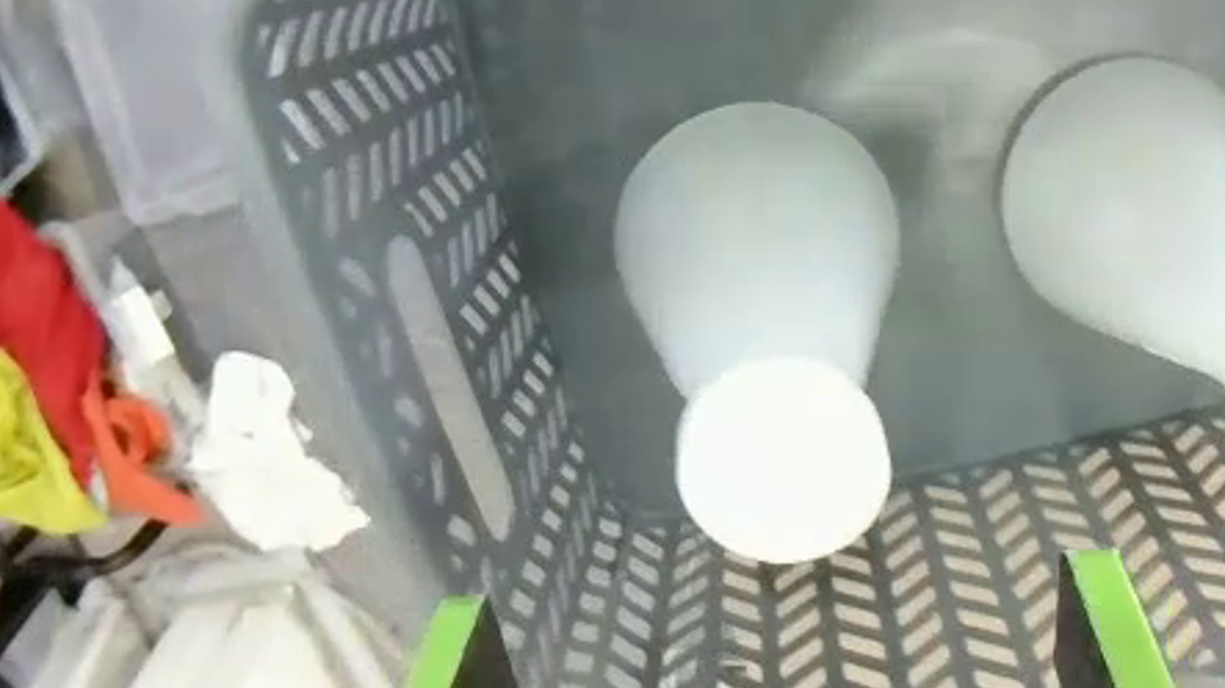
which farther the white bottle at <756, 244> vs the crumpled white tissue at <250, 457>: crumpled white tissue
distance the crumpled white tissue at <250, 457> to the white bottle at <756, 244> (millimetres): 1302
